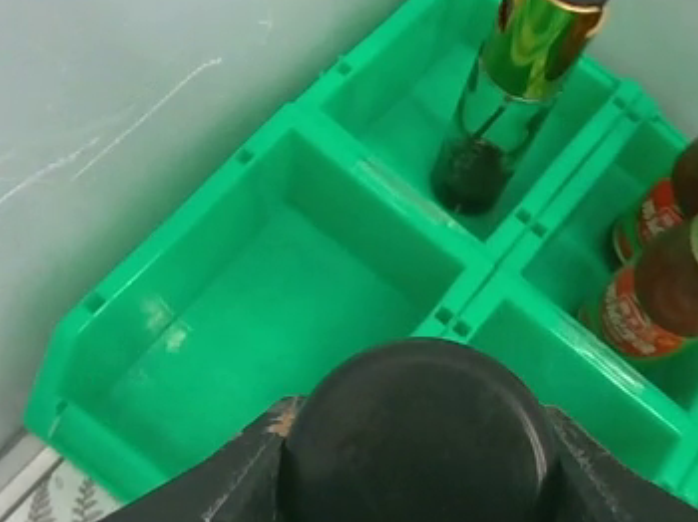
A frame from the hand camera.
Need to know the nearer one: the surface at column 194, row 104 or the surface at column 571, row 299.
surface at column 194, row 104

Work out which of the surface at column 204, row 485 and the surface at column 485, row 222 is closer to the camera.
surface at column 204, row 485

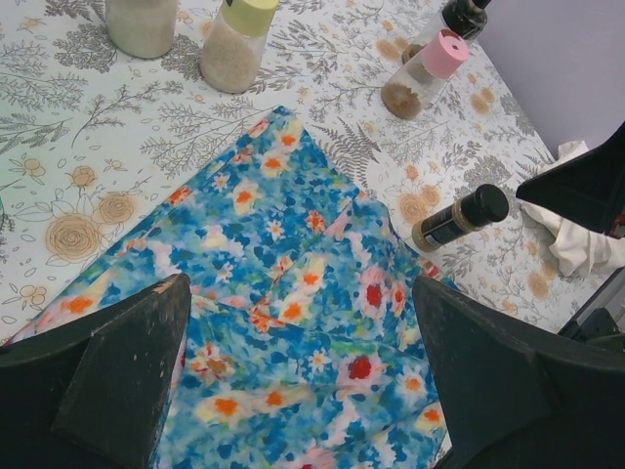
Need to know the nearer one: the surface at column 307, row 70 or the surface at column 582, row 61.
surface at column 307, row 70

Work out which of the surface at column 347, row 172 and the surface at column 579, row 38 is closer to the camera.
surface at column 347, row 172

